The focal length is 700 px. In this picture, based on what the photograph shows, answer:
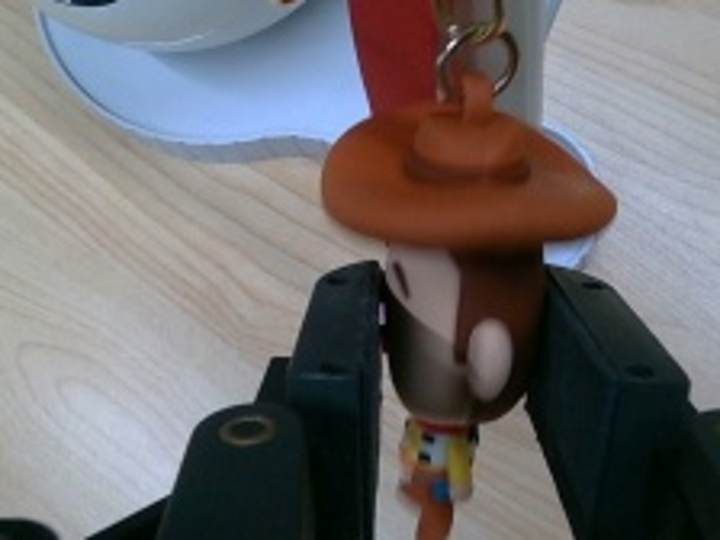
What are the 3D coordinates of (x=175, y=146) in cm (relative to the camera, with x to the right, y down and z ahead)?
(-6.5, -4.3, 25.2)

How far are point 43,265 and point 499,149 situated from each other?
0.22 metres

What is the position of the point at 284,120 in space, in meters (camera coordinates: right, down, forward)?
(-0.025, -0.050, 0.240)

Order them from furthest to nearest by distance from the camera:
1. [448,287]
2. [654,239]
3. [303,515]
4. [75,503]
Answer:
[75,503], [654,239], [448,287], [303,515]

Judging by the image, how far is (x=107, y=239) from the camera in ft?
0.85

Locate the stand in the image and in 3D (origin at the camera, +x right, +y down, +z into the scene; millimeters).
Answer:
[204, 98], at (-54, -60, 250)

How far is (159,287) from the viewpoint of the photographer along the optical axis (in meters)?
0.25

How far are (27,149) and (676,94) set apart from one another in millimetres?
238

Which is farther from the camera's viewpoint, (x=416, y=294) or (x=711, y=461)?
(x=416, y=294)

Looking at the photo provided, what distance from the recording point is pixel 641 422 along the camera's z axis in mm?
72

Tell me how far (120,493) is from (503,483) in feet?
0.41

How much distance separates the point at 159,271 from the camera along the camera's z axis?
9.93 inches

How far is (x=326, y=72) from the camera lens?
241mm

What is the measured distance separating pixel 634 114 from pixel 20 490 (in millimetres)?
244

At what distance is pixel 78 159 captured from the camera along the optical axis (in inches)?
10.70

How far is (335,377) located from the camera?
2.98 inches

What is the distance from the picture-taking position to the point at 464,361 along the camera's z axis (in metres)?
0.09

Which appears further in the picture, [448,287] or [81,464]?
[81,464]

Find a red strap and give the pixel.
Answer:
(393, 11)
